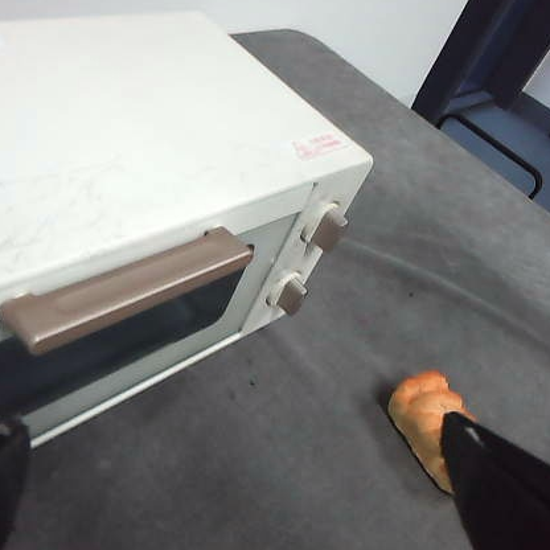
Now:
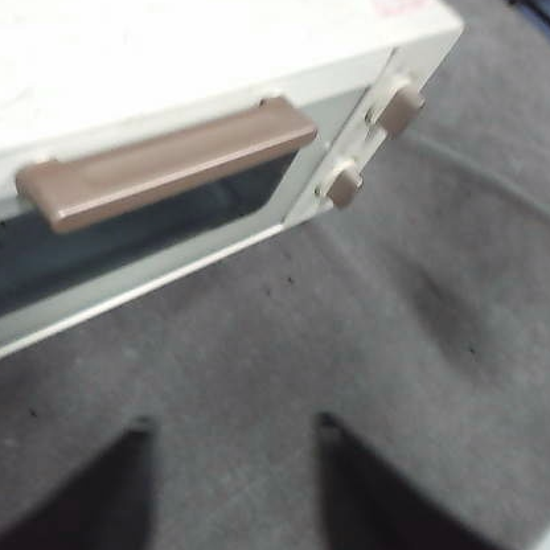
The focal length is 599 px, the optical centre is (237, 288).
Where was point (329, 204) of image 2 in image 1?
[281, 311]
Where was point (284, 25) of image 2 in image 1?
[221, 172]
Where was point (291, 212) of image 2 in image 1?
[247, 321]
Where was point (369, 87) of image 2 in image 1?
[299, 213]
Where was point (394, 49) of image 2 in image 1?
[315, 183]
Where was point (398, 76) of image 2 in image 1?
[323, 202]
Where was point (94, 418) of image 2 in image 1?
[71, 530]
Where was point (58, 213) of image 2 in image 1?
[34, 338]
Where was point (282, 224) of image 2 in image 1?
[239, 332]
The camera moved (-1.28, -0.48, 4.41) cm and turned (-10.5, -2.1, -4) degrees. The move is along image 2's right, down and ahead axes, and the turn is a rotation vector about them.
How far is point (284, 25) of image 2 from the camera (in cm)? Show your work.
Same point in image 1: (221, 172)
Lens distortion: small
With the camera's turn undone = (221, 172) rotated by (10.5, 2.1, 4) degrees = (255, 53)
Parallax in x = 255 − 284 = -29 px
Pixels from centre = 255 − 237 = 18 px
Depth = (focal length × move right − pixels from centre × move ahead) / parallax = (599 × (-1.28) − 18 × 4.41) / (-29) = (-766.72 − 79.38) / (-29) = -846.1 / (-29) = 29.2 cm
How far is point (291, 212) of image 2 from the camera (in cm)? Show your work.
Same point in image 1: (247, 321)
Lens distortion: small
With the camera's turn undone = (247, 321) rotated by (10.5, 2.1, 4) degrees = (271, 212)
Parallax in x = 271 − 291 = -20 px
Pixels from centre = 271 − 237 = 34 px
Depth = (focal length × move right − pixels from centre × move ahead) / parallax = (599 × (-1.28) − 34 × 4.41) / (-20) = (-766.72 − 149.94) / (-20) = -916.66 / (-20) = 45.8 cm
